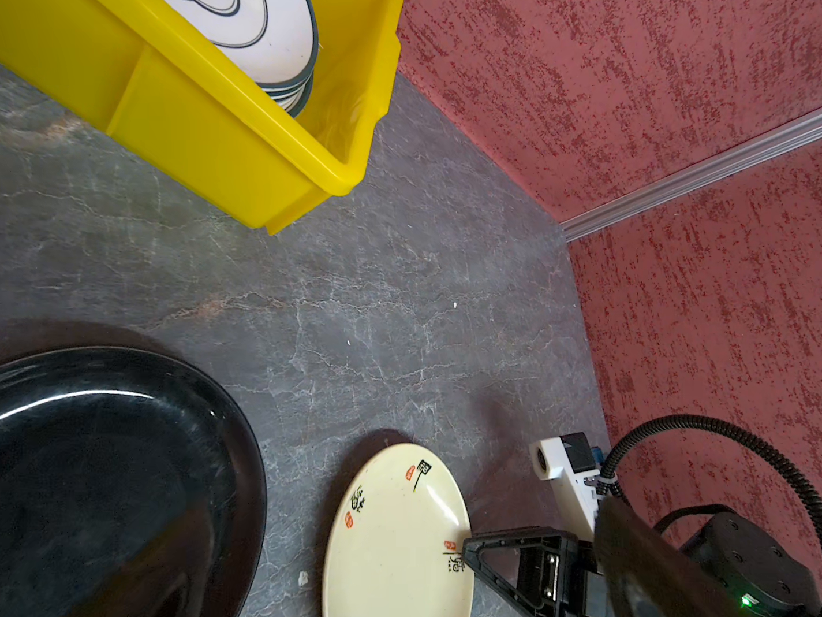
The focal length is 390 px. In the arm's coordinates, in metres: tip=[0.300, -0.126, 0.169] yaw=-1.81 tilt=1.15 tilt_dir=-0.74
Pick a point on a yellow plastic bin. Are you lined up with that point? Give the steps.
Yellow plastic bin: at (67, 17)
Where the gripper would land if lowered vertically: (160, 519)
Offset right in the image ≈ -0.103 m
Offset up in the image ≈ 0.188 m
Image right, in the arm's axes = (cos(yaw), sin(yaw)) = (cos(-1.81), sin(-1.81)) = (-0.237, -0.972)
Image up, in the arm's axes = (-sin(yaw), cos(yaw)) = (0.972, -0.237)
Move = offset right * image right + offset up * image up = -0.103 * (-0.237, -0.972) + 0.188 * (0.972, -0.237) = (0.207, 0.056) m
Goal = tip + move = (0.300, -0.126) + (0.207, 0.056) = (0.507, -0.070) m
Length of the move = sqrt(0.207^2 + 0.056^2) = 0.214 m
Lined up (within 0.02 m)? 0.214 >= 0.02, so no
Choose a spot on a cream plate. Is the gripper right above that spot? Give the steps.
Cream plate: at (398, 580)
Where the gripper would land if lowered vertically: (160, 519)
Offset right in the image ≈ 0.166 m
Offset up in the image ≈ -0.040 m
Image right, in the arm's axes = (cos(yaw), sin(yaw)) = (cos(-1.81), sin(-1.81)) = (-0.237, -0.972)
Image up, in the arm's axes = (-sin(yaw), cos(yaw)) = (0.972, -0.237)
Move = offset right * image right + offset up * image up = 0.166 * (-0.237, -0.972) + (-0.040) * (0.972, -0.237) = (-0.078, -0.152) m
Goal = tip + move = (0.300, -0.126) + (-0.078, -0.152) = (0.222, -0.278) m
Length of the move = sqrt((-0.078)^2 + (-0.152)^2) = 0.171 m
Lined up (within 0.02 m)? 0.171 >= 0.02, so no
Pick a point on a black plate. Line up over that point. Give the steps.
Black plate: at (24, 481)
Where the gripper would land if lowered vertically: (160, 519)
Offset right in the image ≈ -0.056 m
Offset up in the image ≈ 0.013 m
Image right, in the arm's axes = (cos(yaw), sin(yaw)) = (cos(-1.81), sin(-1.81)) = (-0.237, -0.972)
Image up, in the arm's axes = (-sin(yaw), cos(yaw)) = (0.972, -0.237)
Move = offset right * image right + offset up * image up = -0.056 * (-0.237, -0.972) + 0.013 * (0.972, -0.237) = (0.026, 0.051) m
Goal = tip + move = (0.300, -0.126) + (0.026, 0.051) = (0.326, -0.075) m
Length of the move = sqrt(0.026^2 + 0.051^2) = 0.057 m
Lined up before moving (within 0.02 m)? 0.057 >= 0.02, so no
